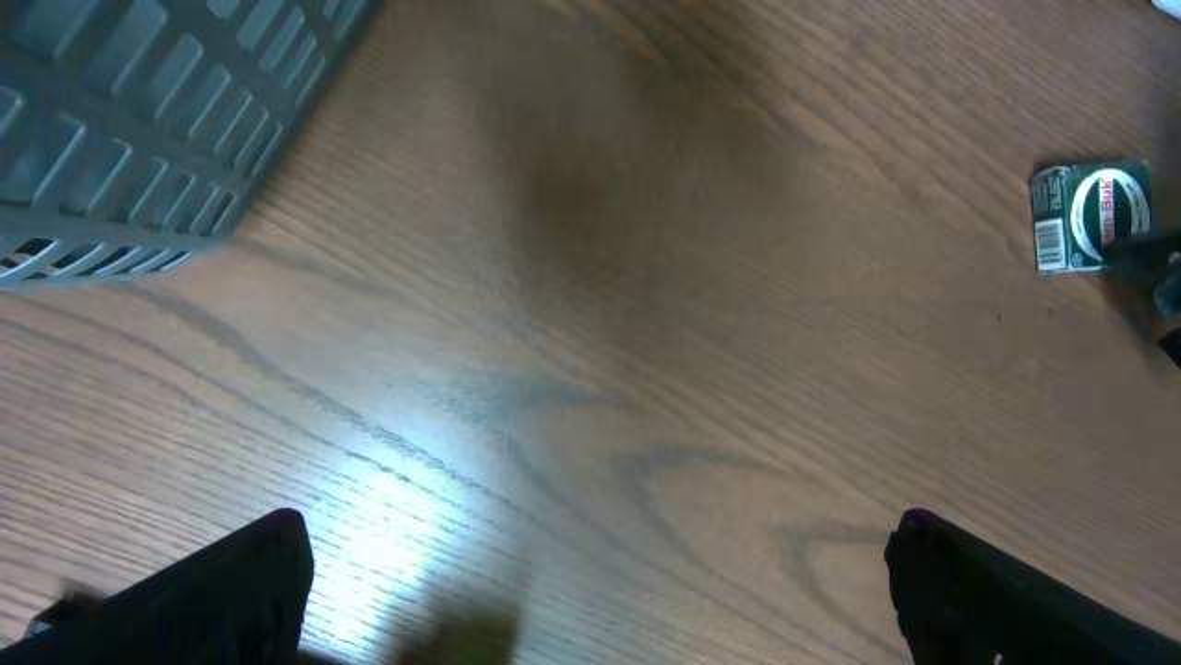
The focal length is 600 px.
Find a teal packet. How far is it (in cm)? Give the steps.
Location: (1089, 196)
Endpoints: (1088, 164), (1096, 269)
Size in pixels = √((1096 − 1088)² + (269 − 164)²) = 105 px
Real size ≈ 6.3 cm
Distance from the camera = focal length × real size ÷ size in pixels = 600 × 6.3 ÷ 105 = 36.0 cm
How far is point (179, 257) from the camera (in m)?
0.263
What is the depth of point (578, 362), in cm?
33.8
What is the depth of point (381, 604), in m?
0.324
